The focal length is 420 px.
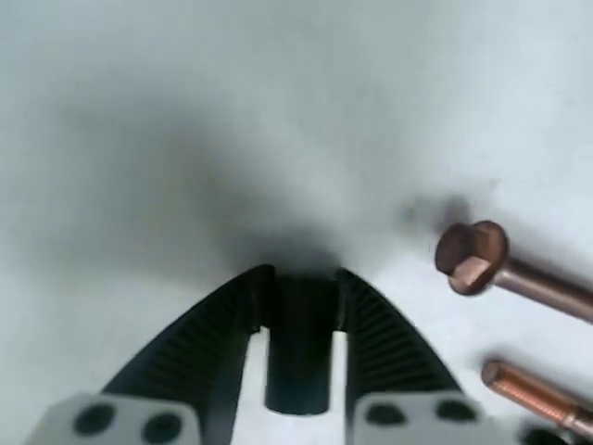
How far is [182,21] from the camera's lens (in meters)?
0.11

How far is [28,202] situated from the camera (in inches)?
5.07

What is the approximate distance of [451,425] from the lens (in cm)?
7.4

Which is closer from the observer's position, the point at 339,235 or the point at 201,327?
the point at 201,327

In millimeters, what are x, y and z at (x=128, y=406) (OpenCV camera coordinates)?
(-32, 33, 75)

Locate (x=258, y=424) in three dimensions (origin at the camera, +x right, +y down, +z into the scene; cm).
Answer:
(-1.9, 8.2, 17.1)

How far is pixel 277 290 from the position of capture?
0.431ft

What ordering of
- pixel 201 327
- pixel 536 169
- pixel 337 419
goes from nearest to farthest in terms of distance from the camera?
1. pixel 201 327
2. pixel 536 169
3. pixel 337 419

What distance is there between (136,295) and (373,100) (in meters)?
0.10

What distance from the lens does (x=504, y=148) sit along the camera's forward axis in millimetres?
122

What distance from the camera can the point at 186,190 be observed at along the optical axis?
0.13 m

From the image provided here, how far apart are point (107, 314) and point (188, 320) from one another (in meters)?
0.06

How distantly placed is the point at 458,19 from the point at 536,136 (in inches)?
1.60

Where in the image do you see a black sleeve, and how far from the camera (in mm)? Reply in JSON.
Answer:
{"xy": [298, 356], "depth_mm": 128}

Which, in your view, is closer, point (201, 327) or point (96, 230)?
point (201, 327)

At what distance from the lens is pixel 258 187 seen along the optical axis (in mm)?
127

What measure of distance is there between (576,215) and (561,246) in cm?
1.1

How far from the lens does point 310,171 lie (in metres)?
0.12
